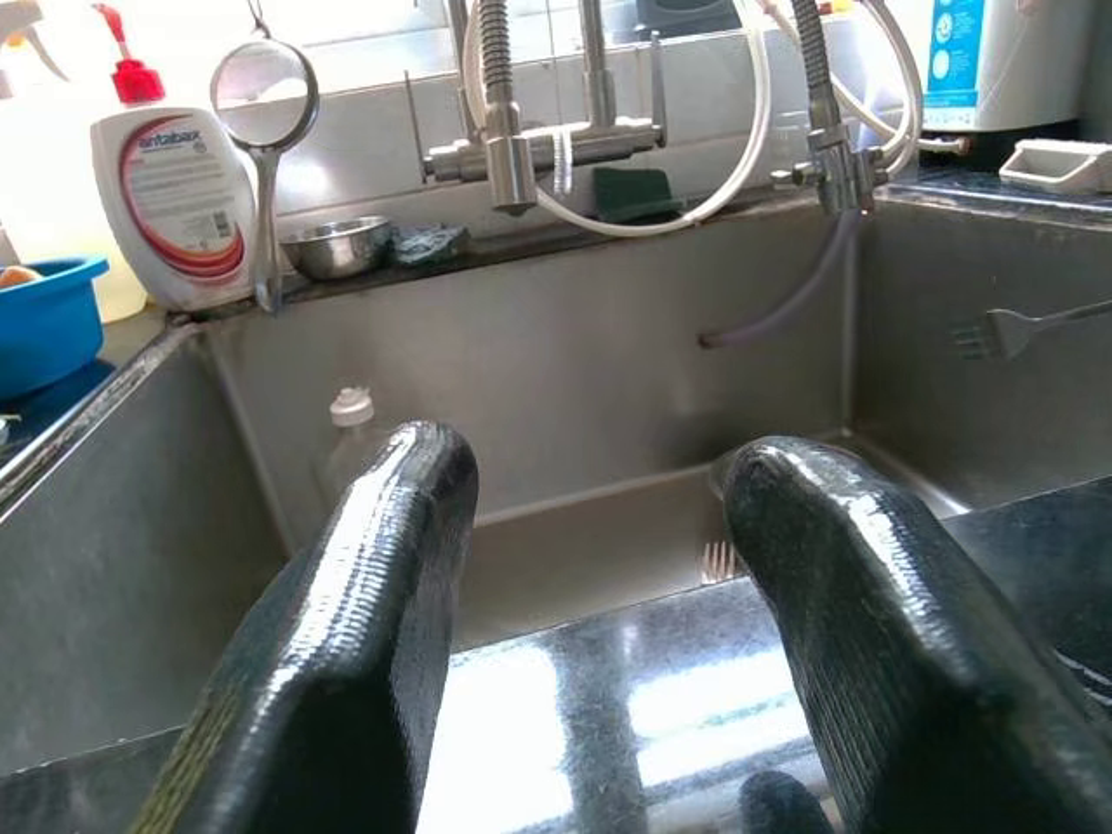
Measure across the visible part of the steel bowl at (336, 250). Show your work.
Physical span ≈ 7.5 cm
Edges: (289, 259), (392, 241)
Span in pixels = √((392 - 289)² + (259 - 241)²) = 105 px
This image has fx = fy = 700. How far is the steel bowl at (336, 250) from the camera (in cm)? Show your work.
Distance from the camera = focal length · physical span / span in pixels = 700 · 7.5 / 105 = 50.0 cm
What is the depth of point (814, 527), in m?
0.077
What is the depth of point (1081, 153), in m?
0.414
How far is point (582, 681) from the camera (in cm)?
12.4
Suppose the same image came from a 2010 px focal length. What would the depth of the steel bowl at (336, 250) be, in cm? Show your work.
Distance from the camera = focal length · physical span / span in pixels = 2010 · 7.5 / 105 = 143.6 cm
